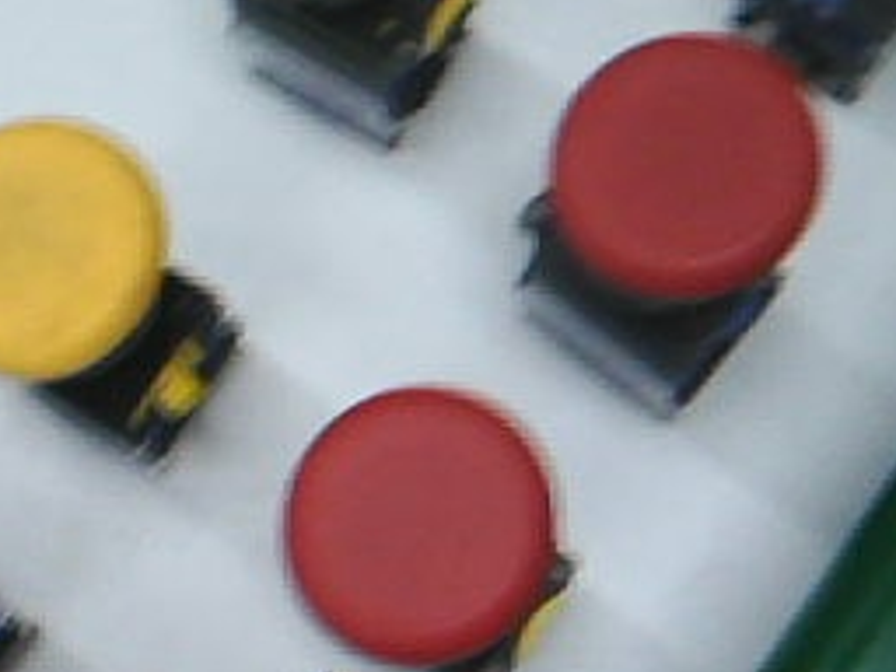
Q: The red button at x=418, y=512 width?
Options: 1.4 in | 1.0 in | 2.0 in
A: 1.4 in
